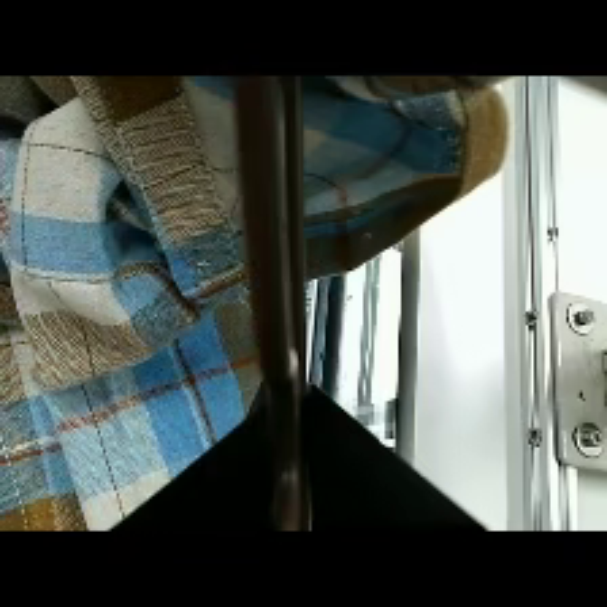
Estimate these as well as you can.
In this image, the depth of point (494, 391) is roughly 36.4 cm.
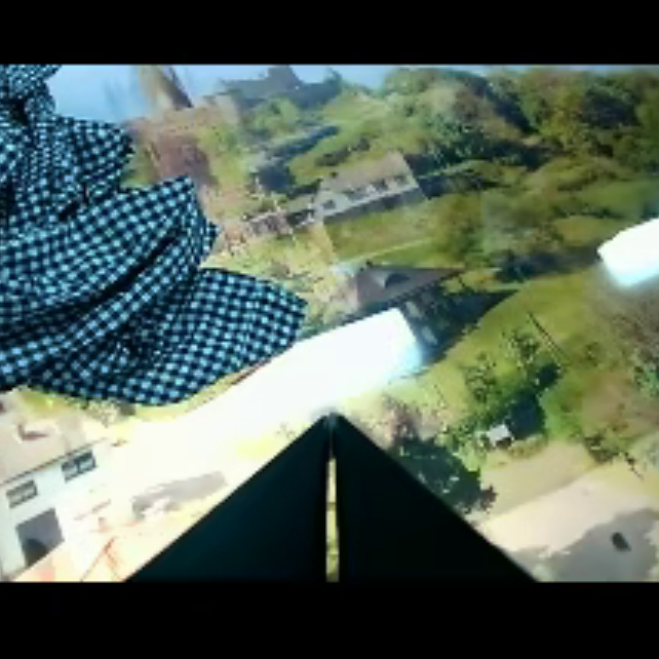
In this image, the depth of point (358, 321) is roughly 59.5 cm.
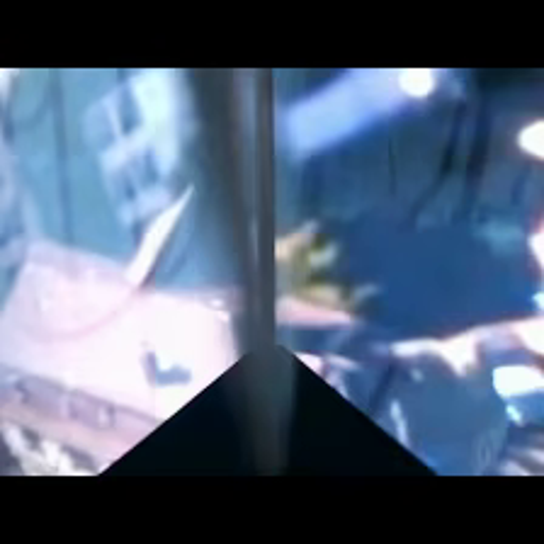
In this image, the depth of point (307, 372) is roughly 14.4 cm.
